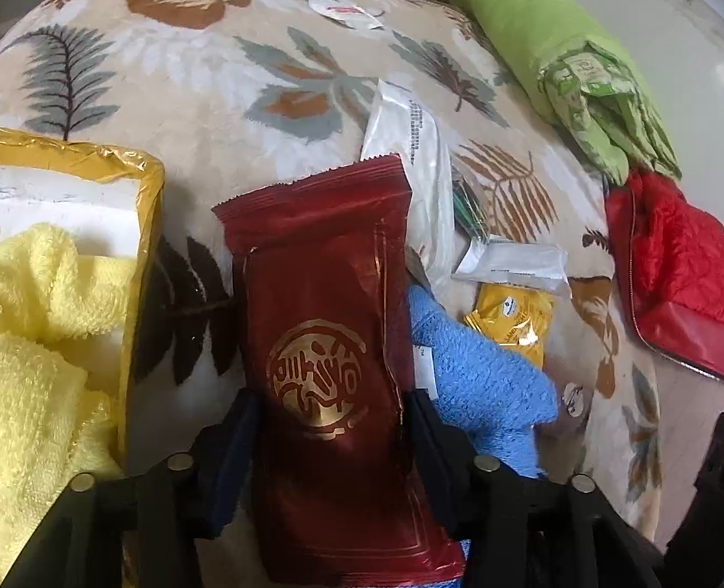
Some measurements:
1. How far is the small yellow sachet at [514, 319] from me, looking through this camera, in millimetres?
approximately 182 millimetres
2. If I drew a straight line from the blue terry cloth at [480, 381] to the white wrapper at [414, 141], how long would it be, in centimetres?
approximately 12.3 centimetres
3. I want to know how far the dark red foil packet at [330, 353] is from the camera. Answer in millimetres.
approximately 106 millimetres
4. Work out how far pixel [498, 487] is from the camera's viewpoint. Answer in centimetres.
approximately 6.4 centimetres
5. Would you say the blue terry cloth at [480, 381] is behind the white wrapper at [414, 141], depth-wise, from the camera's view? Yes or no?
no
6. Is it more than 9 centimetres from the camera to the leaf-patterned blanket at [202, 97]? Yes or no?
yes
